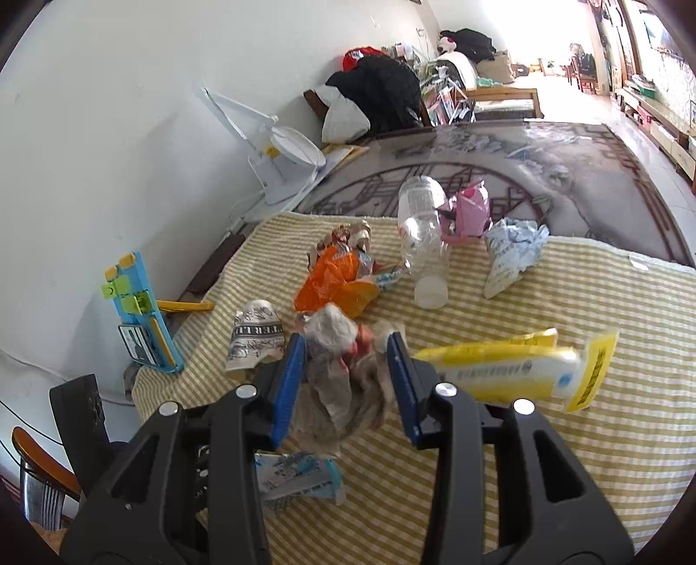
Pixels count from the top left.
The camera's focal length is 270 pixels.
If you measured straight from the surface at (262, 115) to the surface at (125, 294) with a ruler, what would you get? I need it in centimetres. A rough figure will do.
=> ~48 centimetres
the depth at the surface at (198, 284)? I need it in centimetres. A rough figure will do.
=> The camera is 49 centimetres from the surface at (198, 284).
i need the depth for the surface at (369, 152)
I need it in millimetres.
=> The surface at (369, 152) sits about 620 millimetres away.
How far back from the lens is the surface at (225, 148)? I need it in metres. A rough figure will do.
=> The surface at (225, 148) sits about 0.58 metres away.
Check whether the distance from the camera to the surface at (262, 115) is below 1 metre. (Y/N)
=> Y
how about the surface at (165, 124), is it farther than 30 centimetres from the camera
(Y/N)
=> Y
